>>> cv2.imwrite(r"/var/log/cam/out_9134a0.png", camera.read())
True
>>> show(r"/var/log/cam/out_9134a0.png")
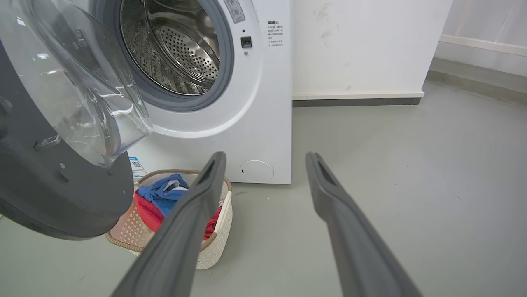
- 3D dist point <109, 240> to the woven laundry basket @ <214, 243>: 24 cm
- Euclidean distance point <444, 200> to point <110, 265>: 104 cm
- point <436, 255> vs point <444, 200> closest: point <436, 255>
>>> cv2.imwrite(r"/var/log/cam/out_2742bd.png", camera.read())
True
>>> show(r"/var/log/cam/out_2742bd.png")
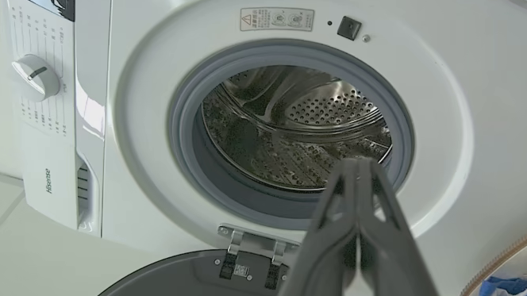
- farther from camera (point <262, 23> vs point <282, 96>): point <282, 96>
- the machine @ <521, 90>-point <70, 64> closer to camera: the machine @ <521, 90>
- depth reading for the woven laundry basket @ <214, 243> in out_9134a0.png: 47 cm
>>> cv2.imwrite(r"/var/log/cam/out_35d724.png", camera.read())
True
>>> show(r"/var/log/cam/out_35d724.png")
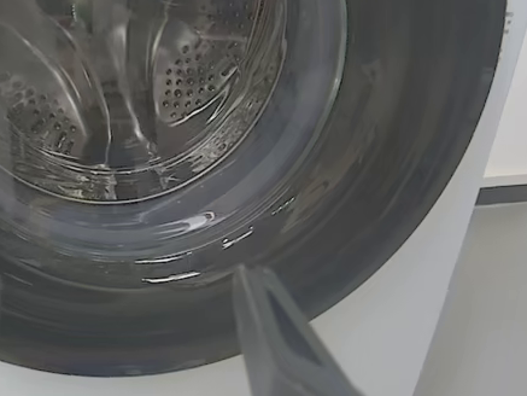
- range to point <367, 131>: 46 cm
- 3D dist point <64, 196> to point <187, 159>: 11 cm
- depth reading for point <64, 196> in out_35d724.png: 47 cm
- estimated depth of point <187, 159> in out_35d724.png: 50 cm
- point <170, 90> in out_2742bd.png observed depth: 52 cm
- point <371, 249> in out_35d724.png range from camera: 49 cm
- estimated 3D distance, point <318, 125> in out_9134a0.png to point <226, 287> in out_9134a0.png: 78 cm
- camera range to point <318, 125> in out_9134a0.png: 101 cm
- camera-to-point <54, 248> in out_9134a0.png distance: 62 cm
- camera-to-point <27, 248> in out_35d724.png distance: 44 cm
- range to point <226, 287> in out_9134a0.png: 50 cm
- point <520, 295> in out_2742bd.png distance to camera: 45 cm
